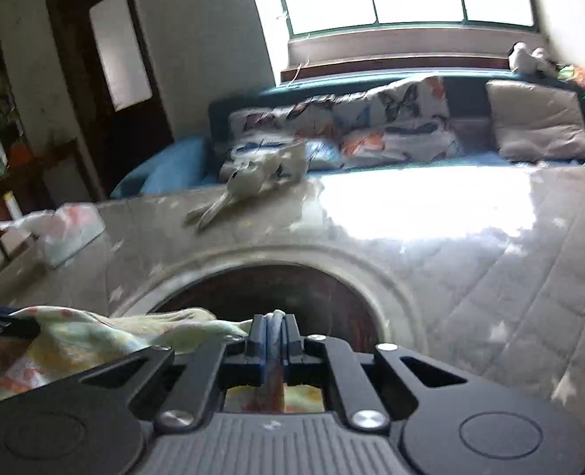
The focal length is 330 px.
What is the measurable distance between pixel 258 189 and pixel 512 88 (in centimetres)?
157.4

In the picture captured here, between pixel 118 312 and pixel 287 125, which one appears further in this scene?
pixel 287 125

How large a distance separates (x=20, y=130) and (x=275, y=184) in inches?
138.85

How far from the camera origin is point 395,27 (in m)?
1.905

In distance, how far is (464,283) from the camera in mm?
261

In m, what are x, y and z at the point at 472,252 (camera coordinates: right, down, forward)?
(0.181, 0.014, 0.293)

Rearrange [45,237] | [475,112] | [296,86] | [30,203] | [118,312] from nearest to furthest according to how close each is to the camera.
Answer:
[118,312]
[45,237]
[475,112]
[296,86]
[30,203]

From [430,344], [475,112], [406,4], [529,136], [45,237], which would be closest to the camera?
[430,344]

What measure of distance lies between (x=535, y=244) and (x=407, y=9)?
2.458m

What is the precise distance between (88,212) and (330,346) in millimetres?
546

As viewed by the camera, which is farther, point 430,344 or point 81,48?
point 81,48

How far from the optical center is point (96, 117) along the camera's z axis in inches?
88.20

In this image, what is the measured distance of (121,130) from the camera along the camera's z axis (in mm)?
2303

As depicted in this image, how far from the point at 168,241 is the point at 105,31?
260.7 cm

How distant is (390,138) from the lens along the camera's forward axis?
1440 millimetres

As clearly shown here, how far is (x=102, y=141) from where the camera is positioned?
2324 mm

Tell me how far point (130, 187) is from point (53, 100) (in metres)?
1.742

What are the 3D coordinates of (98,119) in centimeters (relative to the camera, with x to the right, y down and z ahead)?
(-159.8, -100.6, 225.6)

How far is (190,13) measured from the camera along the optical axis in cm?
157.2

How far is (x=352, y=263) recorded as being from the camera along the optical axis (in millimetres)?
320

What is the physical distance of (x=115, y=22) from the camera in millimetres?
1887

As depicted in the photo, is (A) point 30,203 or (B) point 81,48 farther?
(A) point 30,203

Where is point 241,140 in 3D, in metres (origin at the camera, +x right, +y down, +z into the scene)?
(-0.270, -0.524, 1.692)
